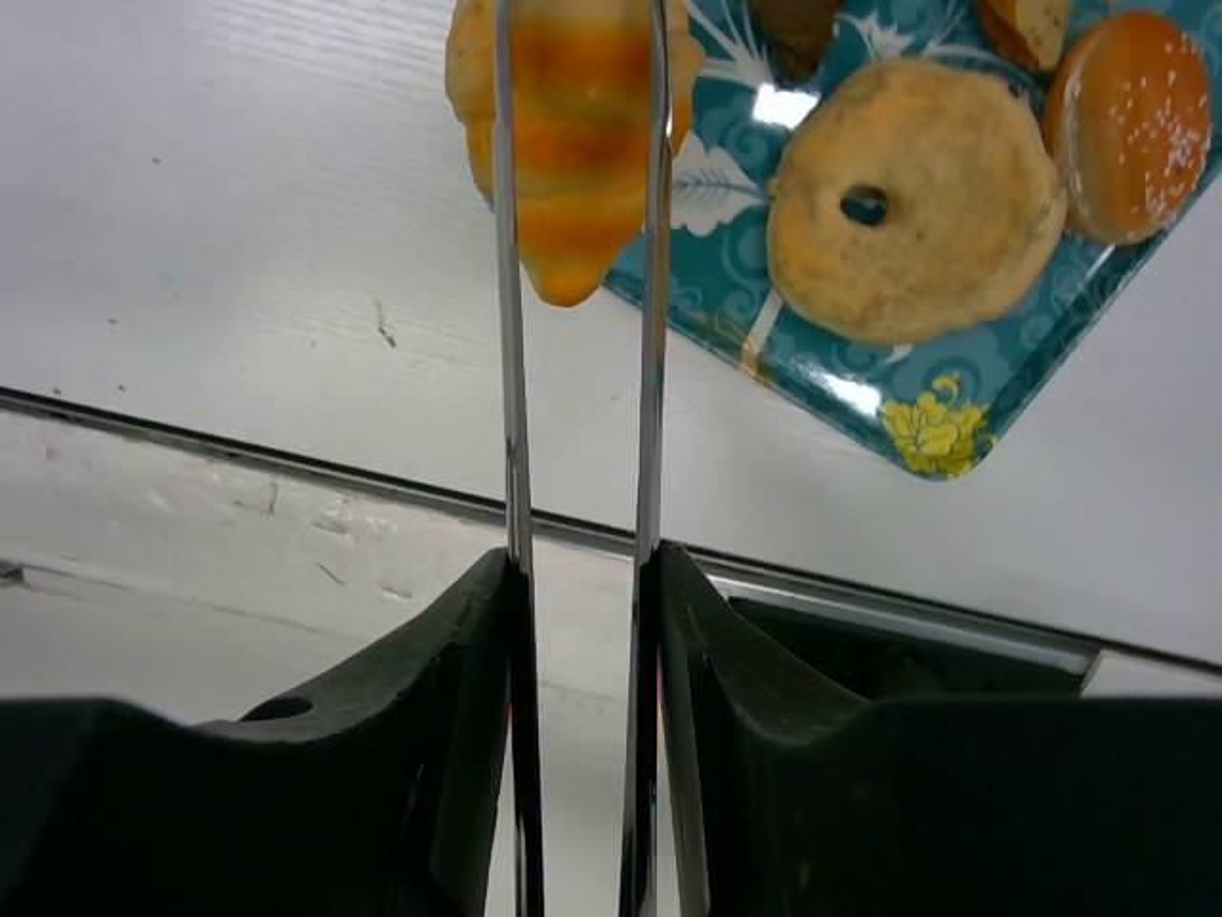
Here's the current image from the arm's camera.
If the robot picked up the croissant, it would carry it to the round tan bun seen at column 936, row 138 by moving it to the right in the frame.
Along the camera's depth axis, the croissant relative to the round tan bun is closer.
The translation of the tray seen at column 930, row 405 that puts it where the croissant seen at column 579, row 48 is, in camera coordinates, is 158 millimeters left, 71 millimeters up and 179 millimeters back.
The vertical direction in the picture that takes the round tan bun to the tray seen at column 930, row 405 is down.
